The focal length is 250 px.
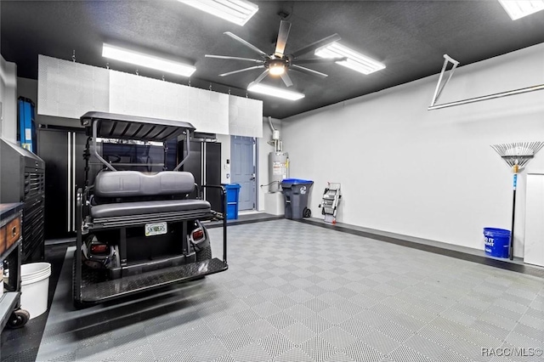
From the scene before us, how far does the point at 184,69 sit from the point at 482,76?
16.9 feet

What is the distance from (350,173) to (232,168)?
143 inches

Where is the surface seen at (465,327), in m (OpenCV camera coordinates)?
(1.58, 1.20, 2.07)

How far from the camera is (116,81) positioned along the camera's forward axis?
177 inches

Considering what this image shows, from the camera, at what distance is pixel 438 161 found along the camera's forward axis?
482 cm

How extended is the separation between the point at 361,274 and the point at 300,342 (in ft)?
5.26

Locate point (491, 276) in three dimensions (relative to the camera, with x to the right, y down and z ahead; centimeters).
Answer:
(272, 118, 313)

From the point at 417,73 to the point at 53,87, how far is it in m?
6.32

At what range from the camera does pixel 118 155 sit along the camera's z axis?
538 centimetres

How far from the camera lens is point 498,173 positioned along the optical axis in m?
4.08

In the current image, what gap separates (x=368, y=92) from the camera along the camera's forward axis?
5949mm

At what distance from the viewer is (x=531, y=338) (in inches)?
75.9

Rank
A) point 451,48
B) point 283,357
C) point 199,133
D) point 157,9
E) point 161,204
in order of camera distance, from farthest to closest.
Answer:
point 199,133 > point 451,48 > point 157,9 > point 161,204 > point 283,357

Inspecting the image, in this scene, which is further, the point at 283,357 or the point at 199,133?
the point at 199,133

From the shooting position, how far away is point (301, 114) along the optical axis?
802 cm

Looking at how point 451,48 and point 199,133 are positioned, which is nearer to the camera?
point 451,48

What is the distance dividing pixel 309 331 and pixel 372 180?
465 centimetres

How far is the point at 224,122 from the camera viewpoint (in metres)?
5.71

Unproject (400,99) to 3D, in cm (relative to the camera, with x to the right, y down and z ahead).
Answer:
(276, -174, 543)

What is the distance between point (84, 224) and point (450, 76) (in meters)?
5.61

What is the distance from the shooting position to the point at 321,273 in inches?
128

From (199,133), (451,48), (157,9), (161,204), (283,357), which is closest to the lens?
(283,357)
